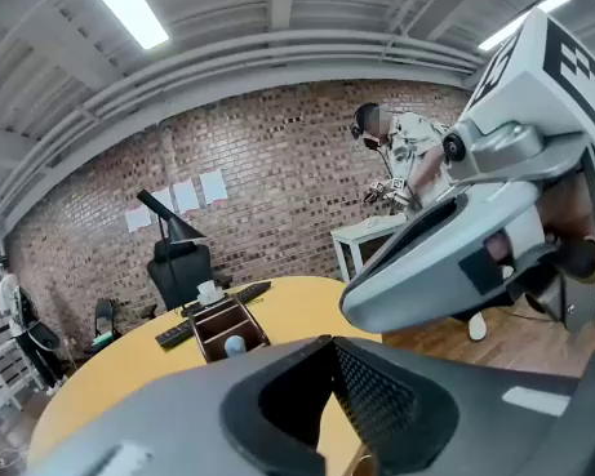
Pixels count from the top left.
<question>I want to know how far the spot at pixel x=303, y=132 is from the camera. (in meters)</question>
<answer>About 1.815 meters.</answer>
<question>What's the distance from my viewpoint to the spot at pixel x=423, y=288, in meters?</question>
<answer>About 0.067 meters.</answer>
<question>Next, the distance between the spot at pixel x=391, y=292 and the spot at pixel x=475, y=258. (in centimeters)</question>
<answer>About 3.7 centimeters.</answer>
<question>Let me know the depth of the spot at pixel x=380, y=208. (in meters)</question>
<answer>About 1.930 meters.</answer>
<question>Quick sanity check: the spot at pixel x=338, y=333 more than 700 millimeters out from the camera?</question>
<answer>No.</answer>
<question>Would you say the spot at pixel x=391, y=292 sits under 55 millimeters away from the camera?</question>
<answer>No.</answer>
